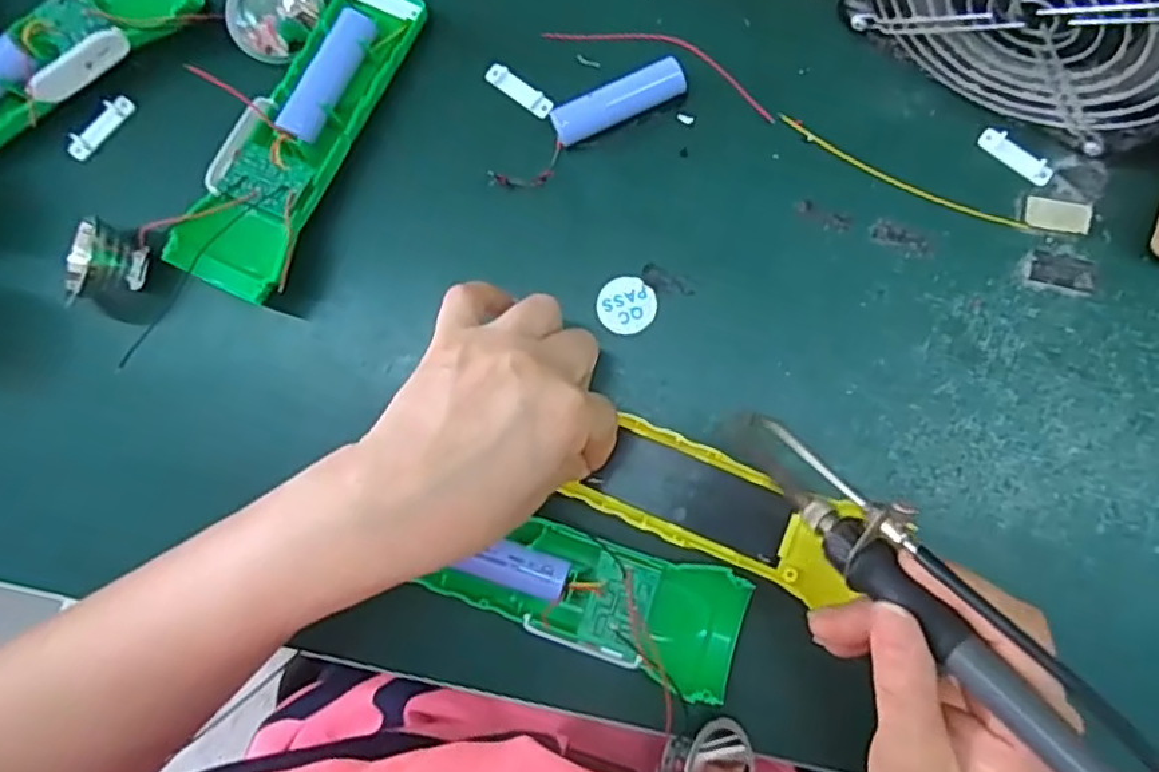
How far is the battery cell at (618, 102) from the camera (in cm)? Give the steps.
Edge pixels: (554, 132), (684, 72)
Actual span: about 6.9 cm
Span in the image = sqrt((684 - 554)^2 + (132 - 72)^2) = 143 px
Focal length: about 790 px
Distance from the camera = focal length * actual span / span in the image = 790 * 6.9 / 143 = 38.1 cm
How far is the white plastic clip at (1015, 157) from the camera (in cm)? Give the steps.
Edge pixels: (982, 132), (1050, 182)
Actual span: about 4.0 cm
Span in the image = sqrt((1050 - 982)^2 + (182 - 132)^2) = 84 px
Distance from the camera = focal length * actual span / span in the image = 790 * 4.0 / 84 = 37.6 cm
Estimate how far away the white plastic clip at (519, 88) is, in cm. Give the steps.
Edge pixels: (487, 68), (551, 114)
Actual span: about 3.9 cm
Span in the image = sqrt((551 - 487)^2 + (114 - 68)^2) = 79 px
Distance from the camera = focal length * actual span / span in the image = 790 * 3.9 / 79 = 39.0 cm
